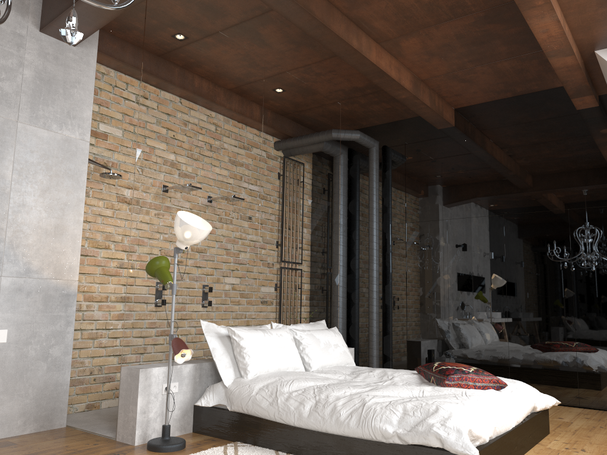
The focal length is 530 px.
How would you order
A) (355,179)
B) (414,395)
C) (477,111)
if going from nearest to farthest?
(414,395)
(477,111)
(355,179)

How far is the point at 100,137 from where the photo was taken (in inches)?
192

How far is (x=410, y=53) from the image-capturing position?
5.04 metres

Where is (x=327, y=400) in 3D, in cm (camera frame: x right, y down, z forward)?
(15, 109, 331)

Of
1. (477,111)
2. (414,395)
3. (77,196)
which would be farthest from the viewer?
(477,111)

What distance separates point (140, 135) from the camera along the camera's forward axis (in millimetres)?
3945

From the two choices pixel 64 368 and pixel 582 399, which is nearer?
pixel 64 368

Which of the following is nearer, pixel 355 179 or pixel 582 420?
pixel 582 420

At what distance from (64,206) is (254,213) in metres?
1.62

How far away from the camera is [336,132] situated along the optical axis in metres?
6.23

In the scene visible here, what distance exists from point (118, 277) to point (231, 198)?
133cm

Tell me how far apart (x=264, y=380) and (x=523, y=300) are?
3283mm

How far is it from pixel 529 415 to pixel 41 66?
4.45 m

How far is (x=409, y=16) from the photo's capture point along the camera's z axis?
442cm

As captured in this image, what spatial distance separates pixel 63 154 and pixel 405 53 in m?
3.21

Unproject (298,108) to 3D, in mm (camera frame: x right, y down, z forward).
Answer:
(-54, -1272, 5628)

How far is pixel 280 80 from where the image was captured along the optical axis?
5406 millimetres

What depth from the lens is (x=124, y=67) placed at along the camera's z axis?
4986 mm

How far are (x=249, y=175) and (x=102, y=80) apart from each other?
164cm

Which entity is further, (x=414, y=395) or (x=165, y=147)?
(x=165, y=147)

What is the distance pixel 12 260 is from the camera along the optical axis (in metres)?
3.74

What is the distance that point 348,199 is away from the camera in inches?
282

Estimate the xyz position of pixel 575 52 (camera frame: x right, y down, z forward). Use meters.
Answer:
(2.27, -1.46, 4.38)
